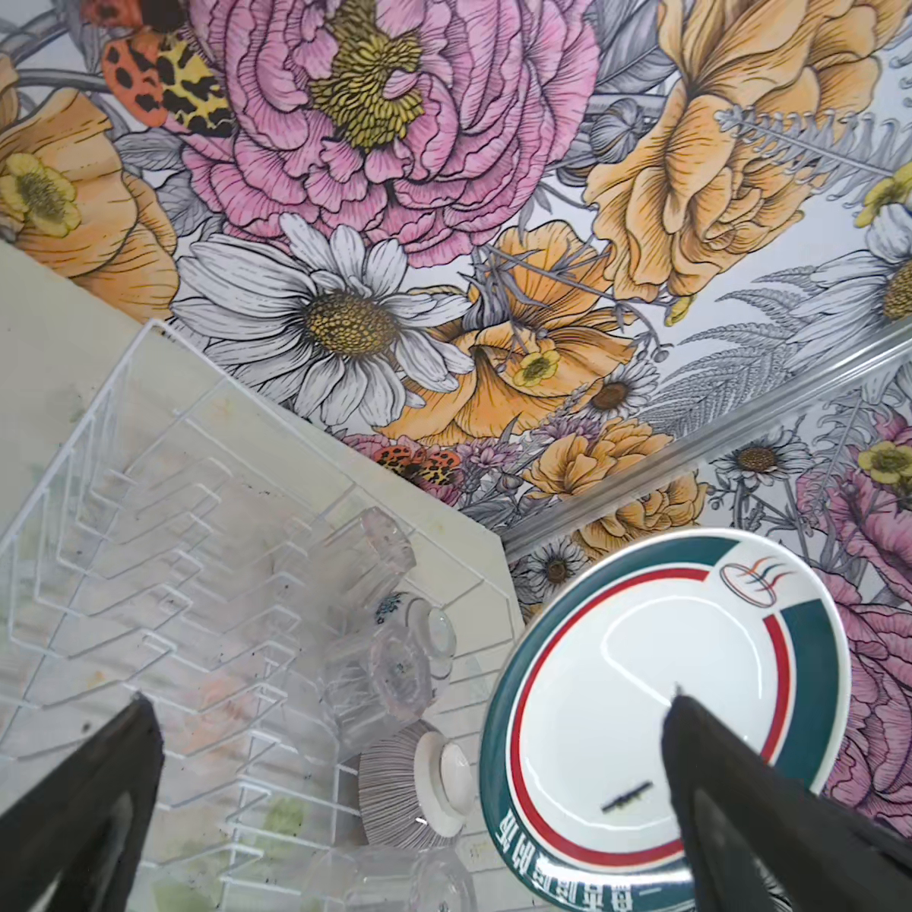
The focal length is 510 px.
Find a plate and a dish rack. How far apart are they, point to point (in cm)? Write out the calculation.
Plate: pixel (704, 612), depth ≈ 23.2 cm
Dish rack: pixel (152, 574), depth ≈ 38.7 cm
Difference across the image ≈ 33.0 cm
Depth difference = 38.7 - 23.2 = 15.5 cm
Distance = sqrt(difference across the image^2 + depth difference^2) = sqrt(33.0^2 + 15.5^2) = 36.5 cm
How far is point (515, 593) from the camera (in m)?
0.97
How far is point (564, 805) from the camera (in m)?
0.24
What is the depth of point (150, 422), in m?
0.46
